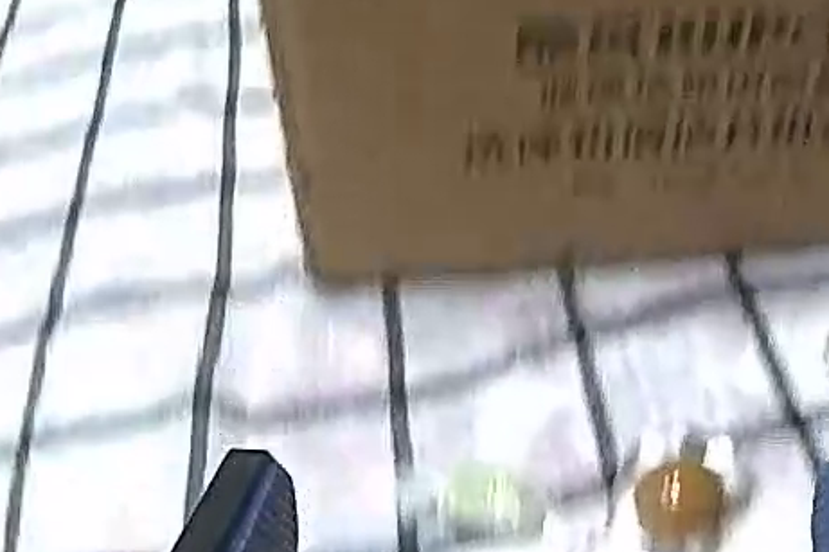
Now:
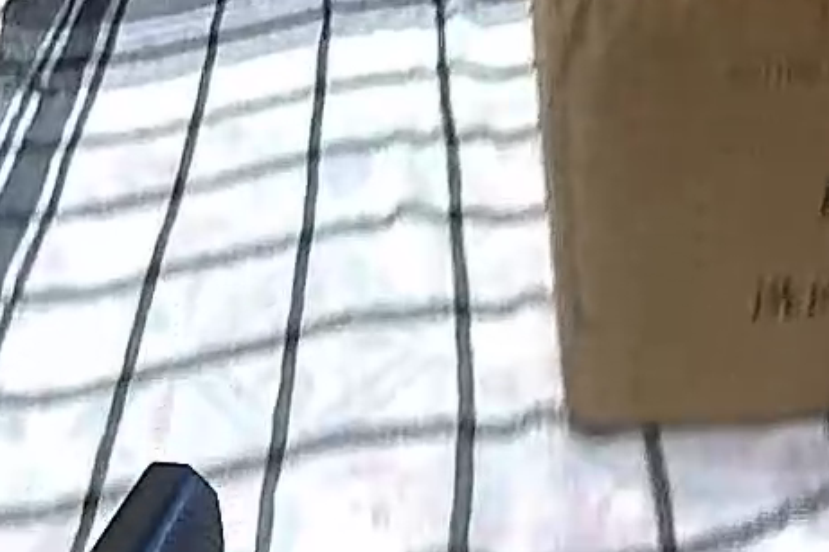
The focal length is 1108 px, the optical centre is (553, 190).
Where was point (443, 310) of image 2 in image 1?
[211, 182]
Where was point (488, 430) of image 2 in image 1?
[241, 287]
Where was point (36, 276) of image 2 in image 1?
out of view
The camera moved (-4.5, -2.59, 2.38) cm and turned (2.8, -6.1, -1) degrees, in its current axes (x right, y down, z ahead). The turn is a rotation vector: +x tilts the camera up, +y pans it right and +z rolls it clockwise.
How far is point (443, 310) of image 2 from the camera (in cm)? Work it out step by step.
In image 1: (211, 182)
Lens distortion: too large to triangulate
Depth ≈ 37.9 cm
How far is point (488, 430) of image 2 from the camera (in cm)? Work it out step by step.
In image 1: (241, 287)
Lens distortion: too large to triangulate
Depth ≈ 33.5 cm
